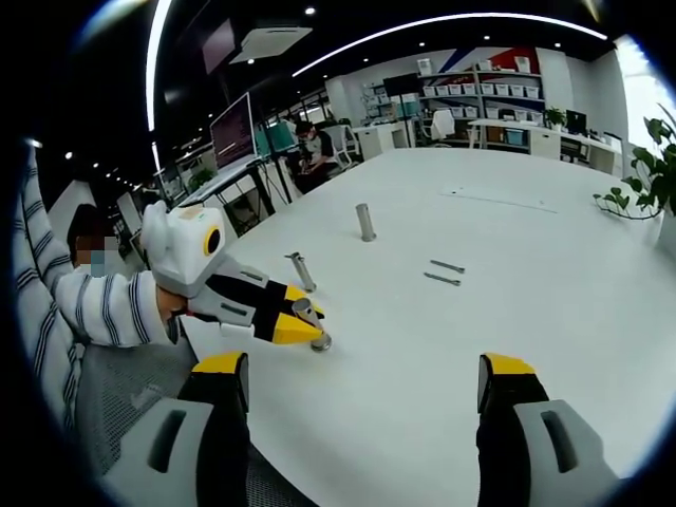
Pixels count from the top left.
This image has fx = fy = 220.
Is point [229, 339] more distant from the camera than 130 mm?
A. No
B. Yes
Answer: B. Yes
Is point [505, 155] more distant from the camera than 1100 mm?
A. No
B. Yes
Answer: A. No
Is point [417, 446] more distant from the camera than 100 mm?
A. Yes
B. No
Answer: A. Yes
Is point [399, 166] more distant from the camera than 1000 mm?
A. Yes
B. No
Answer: B. No
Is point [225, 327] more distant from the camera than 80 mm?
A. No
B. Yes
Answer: B. Yes
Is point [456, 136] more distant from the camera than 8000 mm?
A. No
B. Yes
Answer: A. No
